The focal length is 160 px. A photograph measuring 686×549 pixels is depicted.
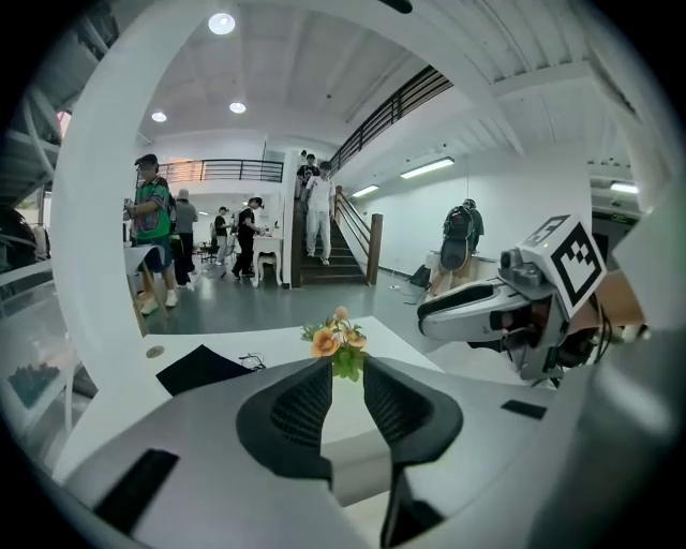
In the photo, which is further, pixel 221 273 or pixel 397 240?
pixel 397 240

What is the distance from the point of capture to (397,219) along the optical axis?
12.645ft

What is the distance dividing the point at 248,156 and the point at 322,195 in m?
4.971

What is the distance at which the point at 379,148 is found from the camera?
249.6cm

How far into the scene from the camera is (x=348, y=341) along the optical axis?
0.256 metres

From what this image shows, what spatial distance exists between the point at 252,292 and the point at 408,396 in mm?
2476

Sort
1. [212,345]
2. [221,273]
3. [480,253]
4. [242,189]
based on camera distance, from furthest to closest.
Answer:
[242,189]
[221,273]
[480,253]
[212,345]

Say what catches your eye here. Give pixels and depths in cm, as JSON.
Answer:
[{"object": "staircase", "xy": [341, 261], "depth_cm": 313.2}]

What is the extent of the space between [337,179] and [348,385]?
4.818m

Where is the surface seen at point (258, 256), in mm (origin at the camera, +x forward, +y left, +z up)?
(2384, 1369, 307)

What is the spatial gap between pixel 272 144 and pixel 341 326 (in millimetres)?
7375

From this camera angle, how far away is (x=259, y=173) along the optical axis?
194.88 inches

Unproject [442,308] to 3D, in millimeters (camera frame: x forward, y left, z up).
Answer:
(178, -118, -39)

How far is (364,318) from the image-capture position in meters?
0.609

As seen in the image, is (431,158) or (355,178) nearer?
(431,158)

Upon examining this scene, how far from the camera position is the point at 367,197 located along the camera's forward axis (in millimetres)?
4996

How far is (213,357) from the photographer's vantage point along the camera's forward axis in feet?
0.987

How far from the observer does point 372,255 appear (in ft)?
9.114
